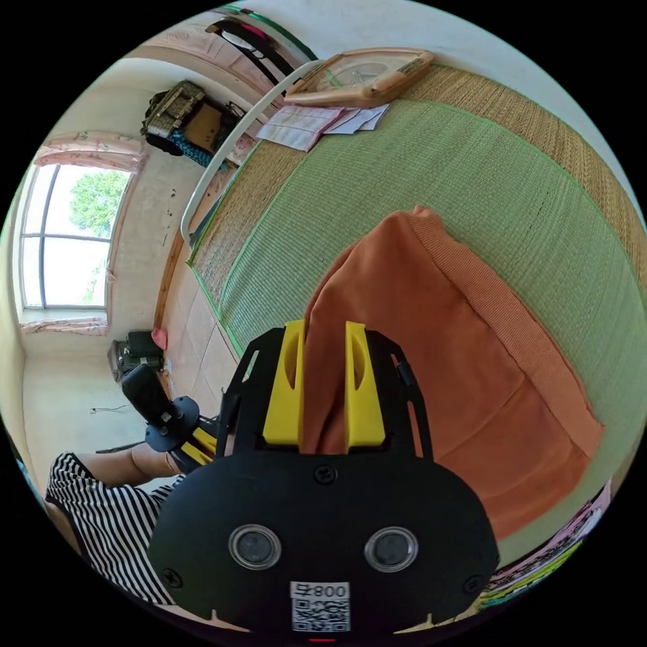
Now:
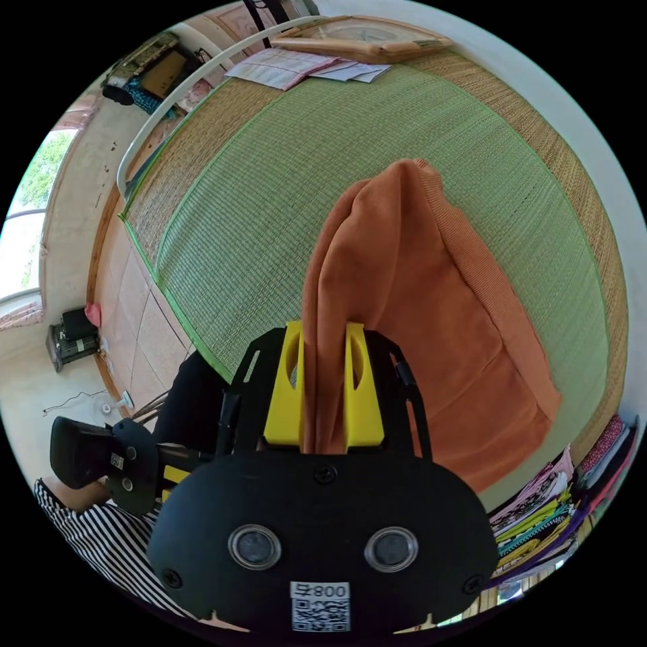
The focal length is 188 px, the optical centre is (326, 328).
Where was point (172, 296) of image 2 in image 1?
[232, 333]
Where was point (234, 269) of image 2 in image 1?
[279, 314]
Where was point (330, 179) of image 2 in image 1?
[350, 234]
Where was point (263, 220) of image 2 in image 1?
[301, 274]
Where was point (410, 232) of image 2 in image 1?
[413, 276]
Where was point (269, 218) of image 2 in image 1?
[306, 272]
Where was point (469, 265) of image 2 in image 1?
[477, 298]
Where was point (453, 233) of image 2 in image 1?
[457, 269]
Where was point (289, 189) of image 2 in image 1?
[319, 246]
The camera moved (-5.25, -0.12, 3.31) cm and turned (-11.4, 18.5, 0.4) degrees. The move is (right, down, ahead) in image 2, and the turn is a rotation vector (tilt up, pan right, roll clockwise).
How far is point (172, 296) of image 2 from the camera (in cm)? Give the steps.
Same point in image 1: (232, 333)
Lens distortion: too large to triangulate
Depth by eye ≈ 28.7 cm
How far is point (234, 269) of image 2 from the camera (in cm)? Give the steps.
Same point in image 1: (279, 314)
Lens distortion: too large to triangulate
Depth by eye ≈ 25.8 cm
